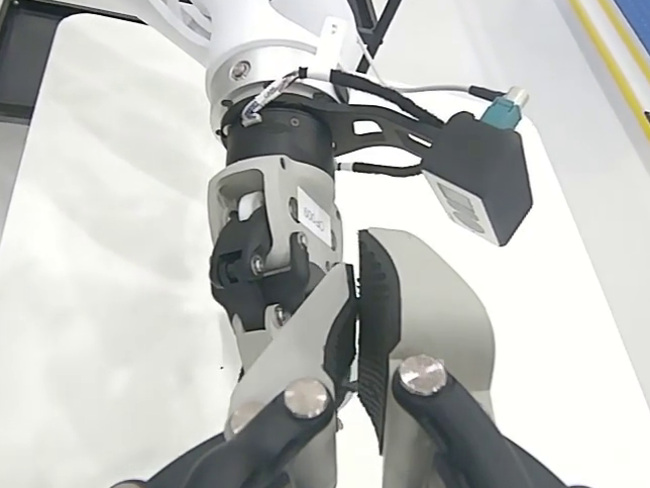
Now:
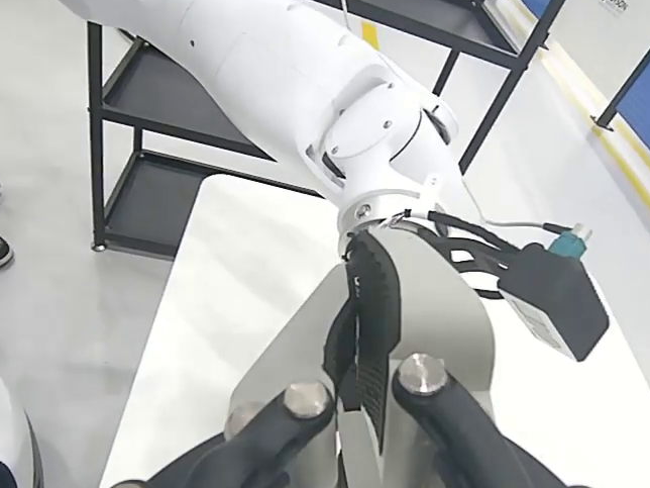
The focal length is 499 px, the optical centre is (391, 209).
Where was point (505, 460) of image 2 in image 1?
on the gripper
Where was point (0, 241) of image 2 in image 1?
out of view
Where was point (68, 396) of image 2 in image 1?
out of view
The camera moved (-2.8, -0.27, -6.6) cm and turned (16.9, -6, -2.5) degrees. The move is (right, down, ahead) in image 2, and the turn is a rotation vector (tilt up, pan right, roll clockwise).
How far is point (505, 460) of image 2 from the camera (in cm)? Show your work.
In image 1: it moves with the camera, so can't triangulate
Depth ≈ 7.0 cm
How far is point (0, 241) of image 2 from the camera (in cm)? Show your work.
In image 1: out of view, so can't triangulate
Depth ≈ 79.4 cm
